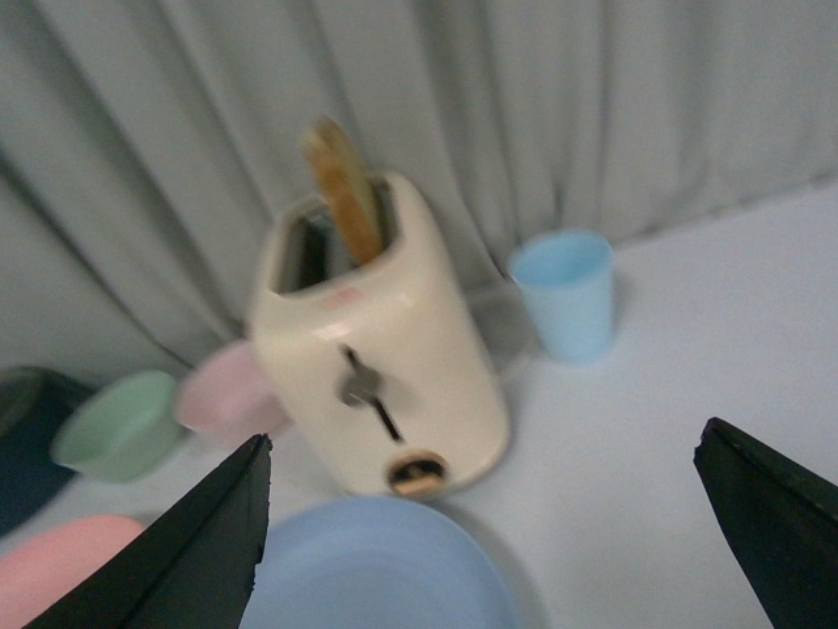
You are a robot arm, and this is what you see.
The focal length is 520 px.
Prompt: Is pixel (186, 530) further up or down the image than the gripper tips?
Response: down

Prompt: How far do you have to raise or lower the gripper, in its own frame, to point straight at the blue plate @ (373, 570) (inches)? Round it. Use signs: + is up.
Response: -10

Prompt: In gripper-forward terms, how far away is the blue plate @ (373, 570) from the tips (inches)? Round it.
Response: 6

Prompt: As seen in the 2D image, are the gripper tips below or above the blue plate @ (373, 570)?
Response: above

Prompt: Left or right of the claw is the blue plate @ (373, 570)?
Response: left

